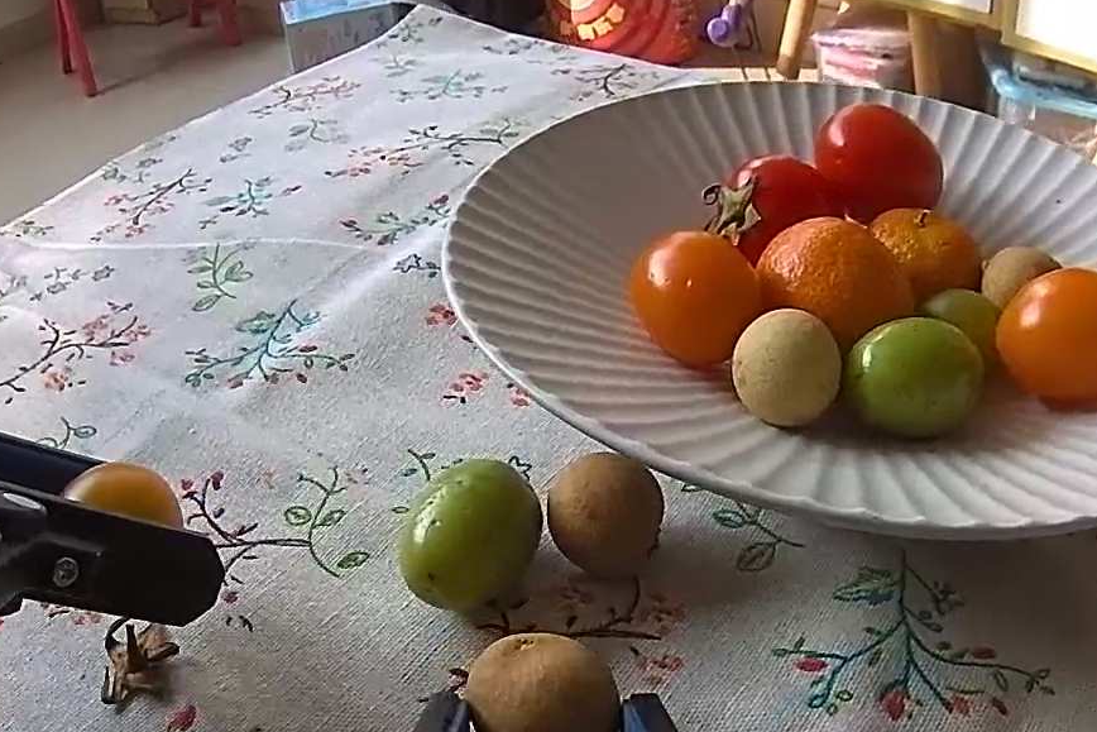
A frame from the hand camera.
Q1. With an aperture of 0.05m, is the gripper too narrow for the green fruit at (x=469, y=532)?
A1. no

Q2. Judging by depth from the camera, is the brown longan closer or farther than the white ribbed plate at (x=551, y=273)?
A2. closer

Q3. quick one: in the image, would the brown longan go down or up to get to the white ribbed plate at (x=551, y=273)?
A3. up

